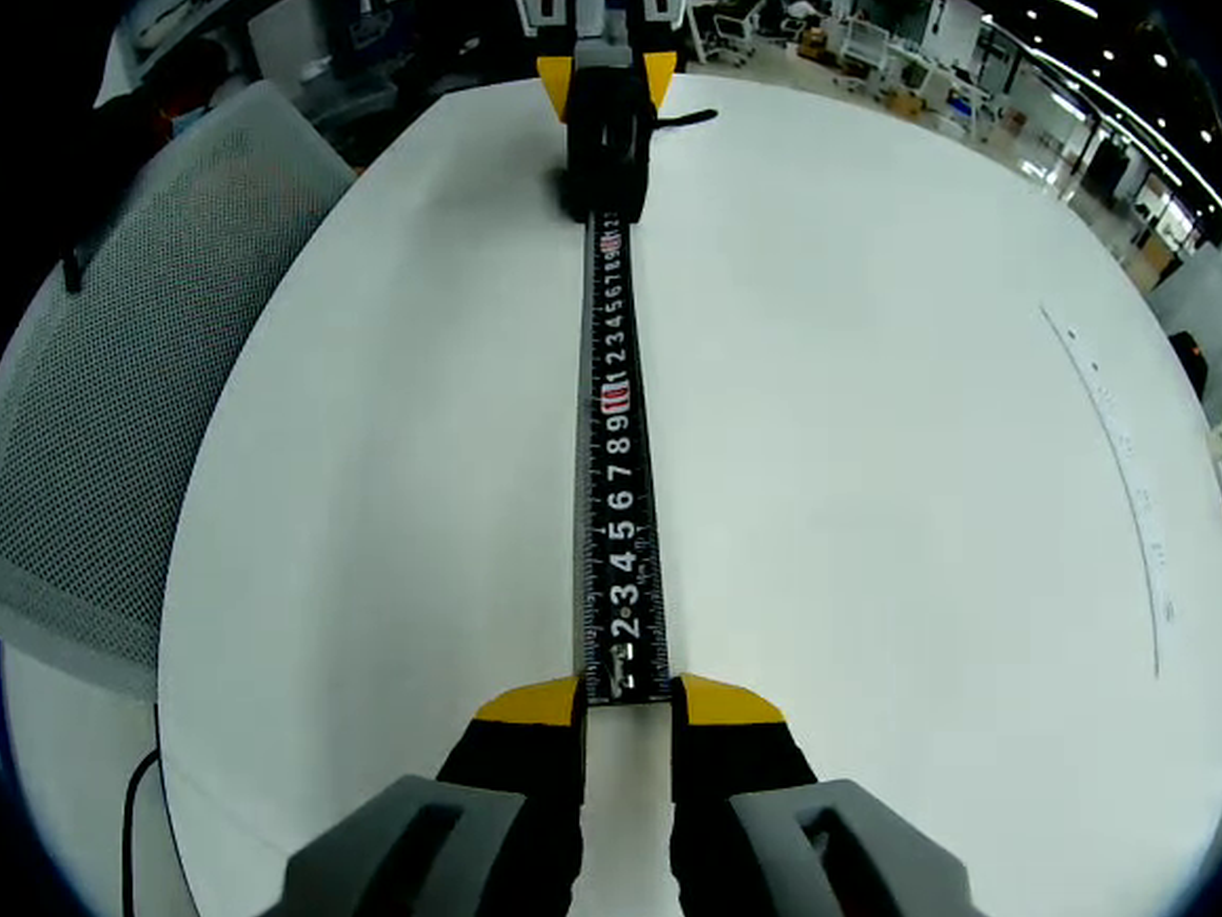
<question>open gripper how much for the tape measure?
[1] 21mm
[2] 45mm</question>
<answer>[1]</answer>
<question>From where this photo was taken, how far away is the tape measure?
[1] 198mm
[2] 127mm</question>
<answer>[2]</answer>
